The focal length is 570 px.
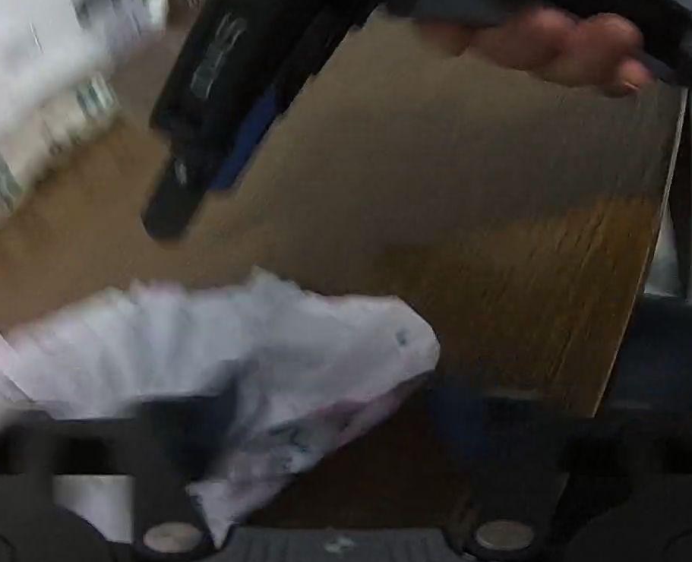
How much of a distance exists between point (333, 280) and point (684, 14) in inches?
6.20

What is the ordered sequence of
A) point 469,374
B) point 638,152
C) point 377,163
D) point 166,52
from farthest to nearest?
1. point 166,52
2. point 377,163
3. point 638,152
4. point 469,374

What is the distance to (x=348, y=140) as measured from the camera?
29.7 centimetres

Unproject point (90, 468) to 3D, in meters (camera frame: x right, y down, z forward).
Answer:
(-0.042, 0.032, 0.084)

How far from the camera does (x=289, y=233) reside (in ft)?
0.835

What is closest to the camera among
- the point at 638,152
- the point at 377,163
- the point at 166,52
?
the point at 638,152

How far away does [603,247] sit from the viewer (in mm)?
180

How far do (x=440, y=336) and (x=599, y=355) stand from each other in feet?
0.171

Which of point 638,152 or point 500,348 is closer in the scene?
point 500,348

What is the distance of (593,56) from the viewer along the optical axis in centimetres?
14.3

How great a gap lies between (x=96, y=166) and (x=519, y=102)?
317 mm

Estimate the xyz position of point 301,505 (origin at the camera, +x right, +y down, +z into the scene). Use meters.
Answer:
(-0.012, 0.063, 0.150)

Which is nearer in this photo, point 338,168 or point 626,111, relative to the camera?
point 626,111

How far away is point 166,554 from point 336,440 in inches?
3.69

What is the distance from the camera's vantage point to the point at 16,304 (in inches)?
11.78

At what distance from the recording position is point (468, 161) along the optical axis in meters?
0.244

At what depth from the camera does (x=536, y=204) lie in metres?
0.207

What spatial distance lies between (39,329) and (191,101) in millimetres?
191

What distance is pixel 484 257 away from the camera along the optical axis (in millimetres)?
198

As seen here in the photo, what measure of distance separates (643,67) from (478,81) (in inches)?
6.10

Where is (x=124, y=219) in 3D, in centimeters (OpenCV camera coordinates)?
(-13.3, -3.6, 32.2)

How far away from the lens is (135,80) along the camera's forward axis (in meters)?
0.553
